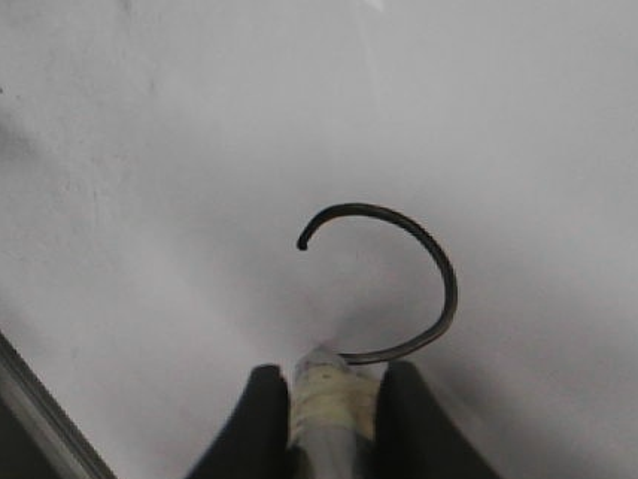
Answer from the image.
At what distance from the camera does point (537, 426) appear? 17.5 centimetres.
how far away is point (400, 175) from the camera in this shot 18.2 centimetres.
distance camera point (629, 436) 16.3 centimetres.
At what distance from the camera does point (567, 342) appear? 16.7 centimetres.
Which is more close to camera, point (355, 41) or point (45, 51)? Point (355, 41).
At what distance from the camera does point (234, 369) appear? 22.2 centimetres.
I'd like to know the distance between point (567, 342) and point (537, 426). 2.3 centimetres.
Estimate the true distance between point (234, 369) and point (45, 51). 12.1 centimetres.
